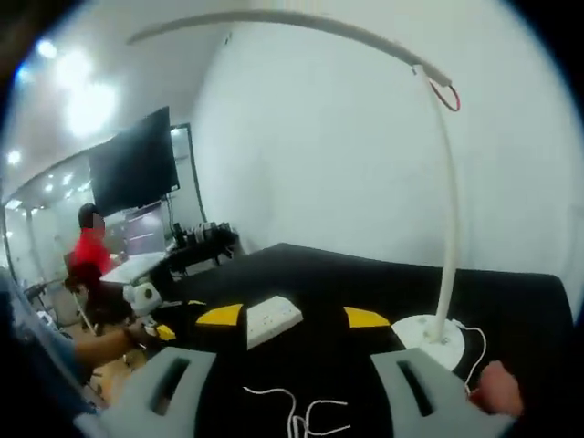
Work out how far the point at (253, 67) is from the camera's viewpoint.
approx. 813mm
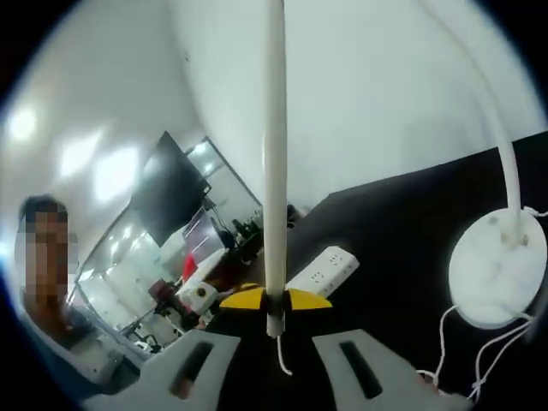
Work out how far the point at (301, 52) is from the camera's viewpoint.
approx. 469mm
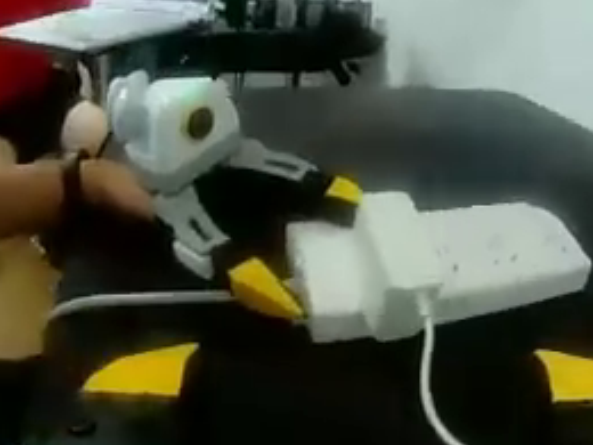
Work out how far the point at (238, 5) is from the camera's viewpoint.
approx. 1396mm
